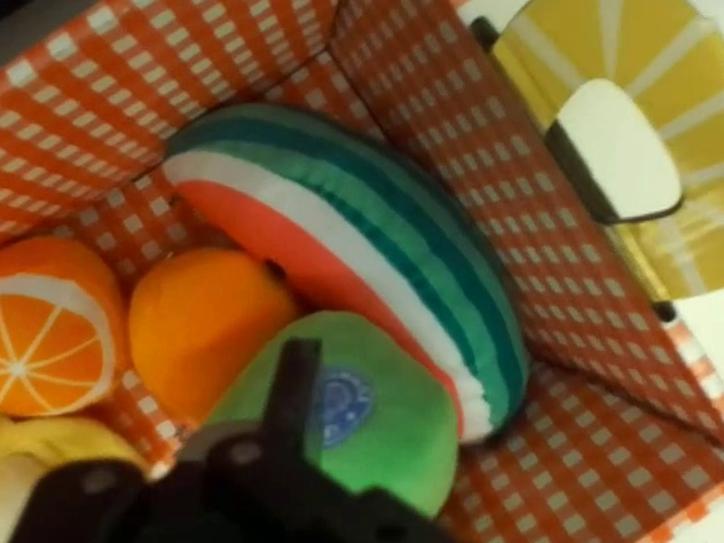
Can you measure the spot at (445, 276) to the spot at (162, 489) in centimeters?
12.1 cm
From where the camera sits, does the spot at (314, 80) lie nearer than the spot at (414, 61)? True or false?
false
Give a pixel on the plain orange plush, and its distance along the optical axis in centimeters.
(212, 321), 23.2 cm
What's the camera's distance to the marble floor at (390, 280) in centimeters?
marble floor not visible
